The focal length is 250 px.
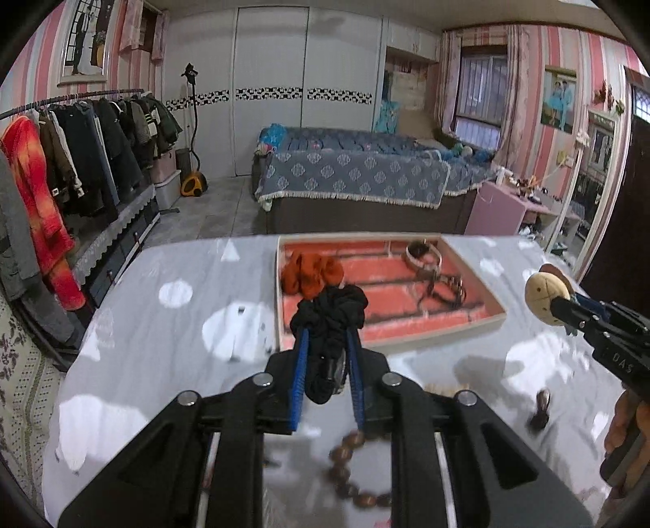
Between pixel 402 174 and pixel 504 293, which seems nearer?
pixel 504 293

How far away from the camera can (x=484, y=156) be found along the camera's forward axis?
7.629ft

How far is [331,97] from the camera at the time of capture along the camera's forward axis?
2.846m

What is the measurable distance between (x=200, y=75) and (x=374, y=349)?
145.12 inches

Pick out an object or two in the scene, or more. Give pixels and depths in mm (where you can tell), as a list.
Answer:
- brown wooden bead bracelet [354, 475]
- orange scrunchie [311, 274]: 349 mm
- pale bangle [423, 250]
- gathered black fabric scrunchie [330, 313]: 132 mm

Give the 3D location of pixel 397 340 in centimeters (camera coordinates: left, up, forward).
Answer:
(-8.3, -8.6, 27.3)

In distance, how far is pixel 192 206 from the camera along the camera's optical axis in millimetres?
2468

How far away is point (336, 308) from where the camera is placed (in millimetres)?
133

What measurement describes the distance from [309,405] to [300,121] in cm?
349.5

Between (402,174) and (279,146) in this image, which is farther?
(279,146)

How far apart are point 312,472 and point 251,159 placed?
3.572m

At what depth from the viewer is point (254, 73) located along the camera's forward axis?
2.448m

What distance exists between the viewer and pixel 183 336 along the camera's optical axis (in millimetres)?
286

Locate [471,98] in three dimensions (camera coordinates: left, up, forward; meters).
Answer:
(-2.065, 2.383, 2.487)

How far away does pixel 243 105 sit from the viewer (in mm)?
2686

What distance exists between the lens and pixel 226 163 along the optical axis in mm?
3094

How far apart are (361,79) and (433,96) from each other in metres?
1.160

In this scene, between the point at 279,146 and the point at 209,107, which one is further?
the point at 209,107
